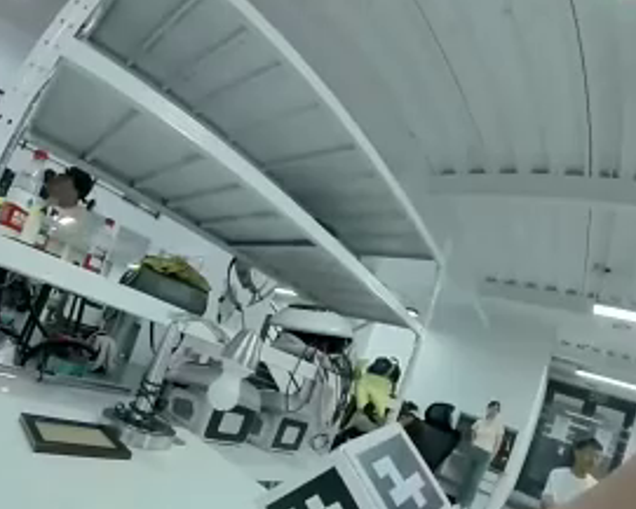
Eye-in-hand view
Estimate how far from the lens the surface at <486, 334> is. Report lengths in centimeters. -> 484.9 cm.
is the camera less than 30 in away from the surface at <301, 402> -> Nope.
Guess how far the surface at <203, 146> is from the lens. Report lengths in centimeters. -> 81.6 cm.
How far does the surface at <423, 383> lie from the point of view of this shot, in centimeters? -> 491.4 cm.
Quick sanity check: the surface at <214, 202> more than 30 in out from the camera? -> Yep.
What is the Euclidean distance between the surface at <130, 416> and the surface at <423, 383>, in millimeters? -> 5022 mm.
